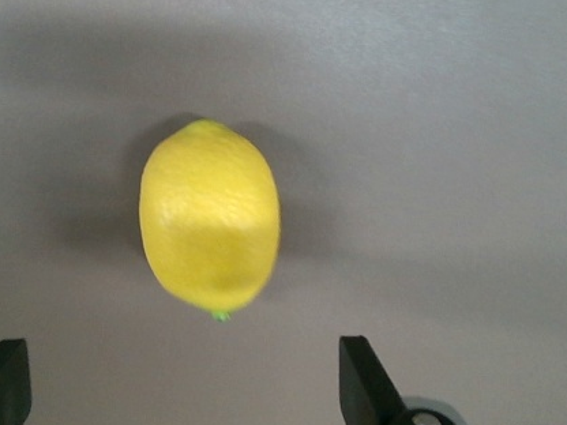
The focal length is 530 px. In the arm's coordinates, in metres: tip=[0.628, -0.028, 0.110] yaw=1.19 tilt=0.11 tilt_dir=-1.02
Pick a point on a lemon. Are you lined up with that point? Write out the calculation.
Lemon: at (209, 210)
Going straight down, the gripper lands at: (201, 268)
Gap right in the picture ~ 0.004 m
Gap up in the picture ~ 0.025 m
Picture right, in the arm's axes = (cos(yaw), sin(yaw)) = (cos(1.19), sin(1.19)) = (0.372, 0.928)
Picture up, in the arm's axes = (-sin(yaw), cos(yaw)) = (-0.928, 0.372)
Move = gap right * picture right + gap up * picture up = 0.004 * (0.372, 0.928) + 0.025 * (-0.928, 0.372) = (-0.022, 0.013) m
New position = tip + move = (0.628, -0.028) + (-0.022, 0.013) = (0.606, -0.015) m
Distance to move = sqrt((-0.022)**2 + 0.013**2) = 0.026 m
Lined up (within 0.02 m)? 0.026 >= 0.02, so no
